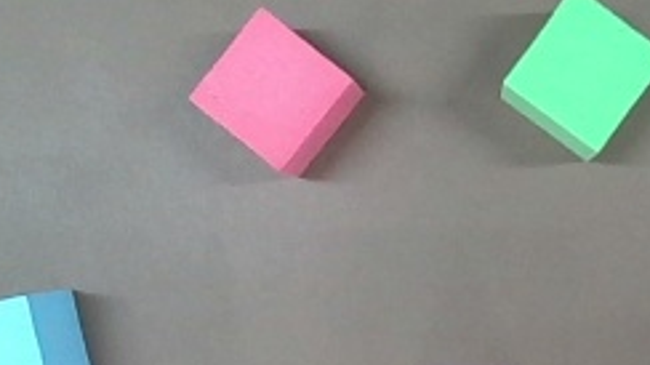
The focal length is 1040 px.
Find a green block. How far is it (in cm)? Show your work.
Pixel: (587, 70)
Edge pixels: (535, 38), (631, 110)
Size in the image = √((631 - 535)² + (110 - 38)²) = 120 px
Actual size ≈ 5.9 cm
Distance = focal length · actual size / size in the image = 1040 · 5.9 / 120 = 51.1 cm
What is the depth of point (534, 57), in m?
0.511
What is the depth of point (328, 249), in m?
0.581
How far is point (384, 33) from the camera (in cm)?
57.2
